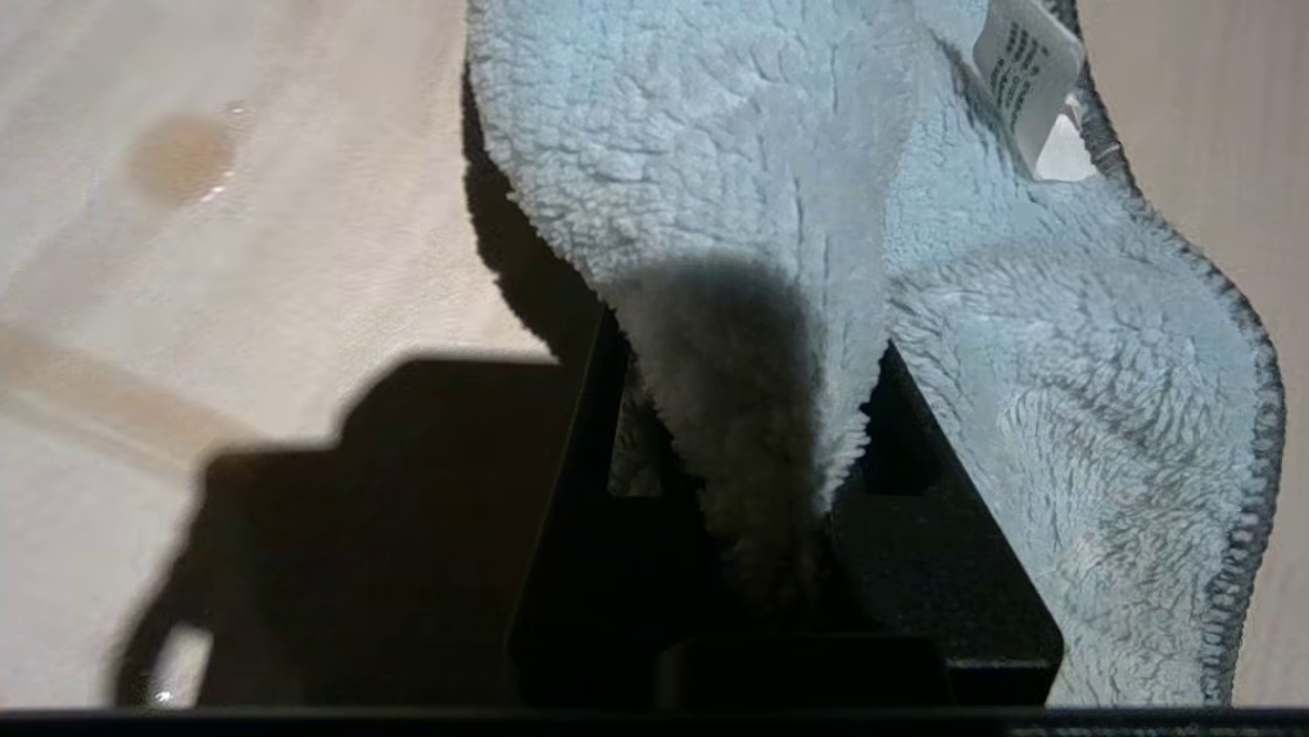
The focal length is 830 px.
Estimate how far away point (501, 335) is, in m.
0.129
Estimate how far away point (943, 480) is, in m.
0.081
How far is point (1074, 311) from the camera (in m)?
0.137
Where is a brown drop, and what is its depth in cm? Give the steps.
Position in the image: (182, 156)
Edge pixels: (146, 199), (217, 121)
Apparent size = √((217 − 146)² + (199 − 121)²) = 105 px
True size ≈ 1.5 cm
Distance = focal length × true size ÷ apparent size = 830 × 1.5 ÷ 105 = 11.9 cm
